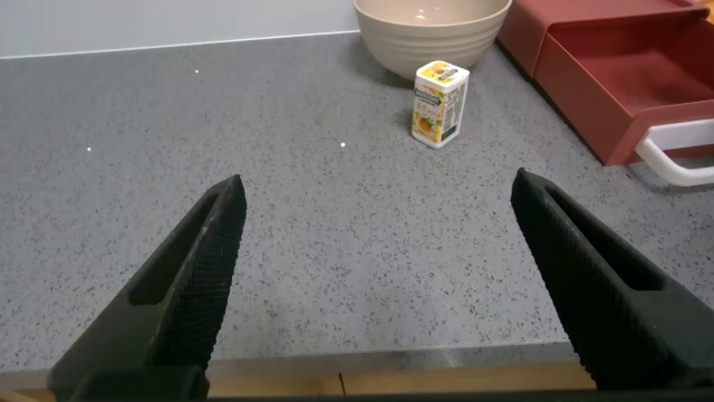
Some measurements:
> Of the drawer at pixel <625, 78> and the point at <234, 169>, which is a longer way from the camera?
drawer at pixel <625, 78>
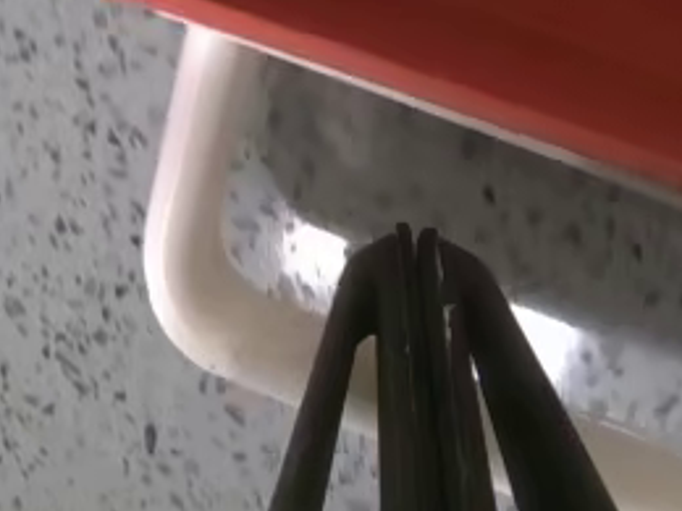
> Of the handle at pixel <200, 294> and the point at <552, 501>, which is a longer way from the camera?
handle at pixel <200, 294>
